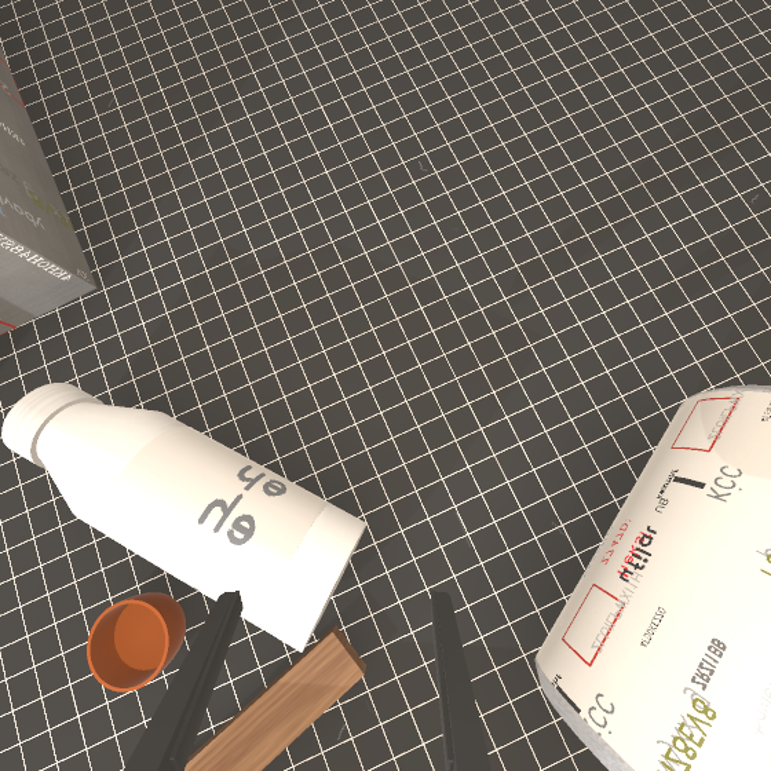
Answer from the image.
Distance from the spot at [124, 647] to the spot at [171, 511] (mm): 77
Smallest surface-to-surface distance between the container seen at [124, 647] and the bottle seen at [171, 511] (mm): 19
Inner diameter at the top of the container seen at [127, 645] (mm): 28
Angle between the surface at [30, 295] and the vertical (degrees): 0
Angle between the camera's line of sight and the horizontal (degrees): 78
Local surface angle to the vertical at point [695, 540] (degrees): 33
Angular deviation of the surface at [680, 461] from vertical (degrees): 12
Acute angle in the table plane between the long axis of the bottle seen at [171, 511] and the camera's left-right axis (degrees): 27
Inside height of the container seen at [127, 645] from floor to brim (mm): 11
